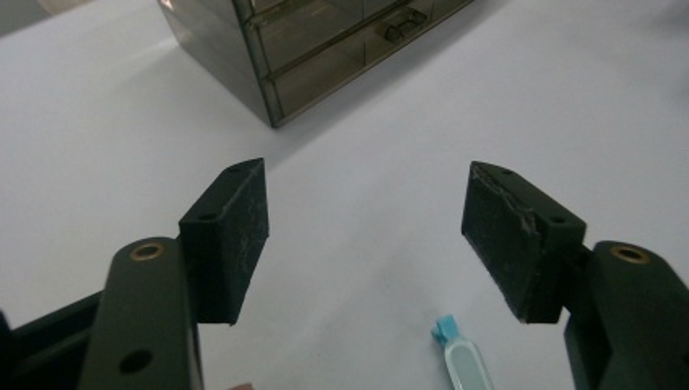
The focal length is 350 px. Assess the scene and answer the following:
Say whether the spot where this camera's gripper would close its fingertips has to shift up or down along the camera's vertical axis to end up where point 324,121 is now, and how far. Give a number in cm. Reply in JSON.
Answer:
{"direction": "up", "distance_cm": 4.4}

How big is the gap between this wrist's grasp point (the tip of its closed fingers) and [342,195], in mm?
92

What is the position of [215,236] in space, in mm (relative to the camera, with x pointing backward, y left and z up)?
(-76, 28, -9)

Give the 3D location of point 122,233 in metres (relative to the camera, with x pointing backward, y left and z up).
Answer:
(-0.191, 0.121, -0.021)

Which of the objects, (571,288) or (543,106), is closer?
(571,288)

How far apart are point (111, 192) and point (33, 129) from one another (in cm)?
9.0

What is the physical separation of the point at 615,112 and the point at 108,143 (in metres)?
0.329

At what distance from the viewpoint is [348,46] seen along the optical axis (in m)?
0.228

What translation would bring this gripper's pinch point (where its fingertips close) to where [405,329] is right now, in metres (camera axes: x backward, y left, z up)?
(-0.052, -0.023, -0.065)

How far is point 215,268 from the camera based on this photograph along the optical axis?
7.8cm

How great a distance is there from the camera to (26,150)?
22.6cm

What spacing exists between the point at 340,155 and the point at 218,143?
78 mm

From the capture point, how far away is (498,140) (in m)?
0.216

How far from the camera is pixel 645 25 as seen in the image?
0.896ft

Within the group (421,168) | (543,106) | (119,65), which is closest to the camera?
(421,168)

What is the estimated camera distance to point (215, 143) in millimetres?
223

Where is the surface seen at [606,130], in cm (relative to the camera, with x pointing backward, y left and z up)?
(-21.8, -16.3, 4.0)

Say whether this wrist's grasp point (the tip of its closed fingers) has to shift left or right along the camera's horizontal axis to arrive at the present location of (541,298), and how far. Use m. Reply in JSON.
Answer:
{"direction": "right", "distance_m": 0.040}

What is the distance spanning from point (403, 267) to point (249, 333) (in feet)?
0.259

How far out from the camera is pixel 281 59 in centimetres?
19.6

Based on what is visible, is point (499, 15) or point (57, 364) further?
point (499, 15)

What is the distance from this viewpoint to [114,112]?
24.3 centimetres

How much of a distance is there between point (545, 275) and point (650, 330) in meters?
0.023

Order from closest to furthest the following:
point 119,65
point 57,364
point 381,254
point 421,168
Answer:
point 57,364 < point 381,254 < point 421,168 < point 119,65

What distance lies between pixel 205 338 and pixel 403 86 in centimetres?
19.5

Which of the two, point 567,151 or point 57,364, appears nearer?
point 57,364

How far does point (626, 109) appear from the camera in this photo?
0.743 feet
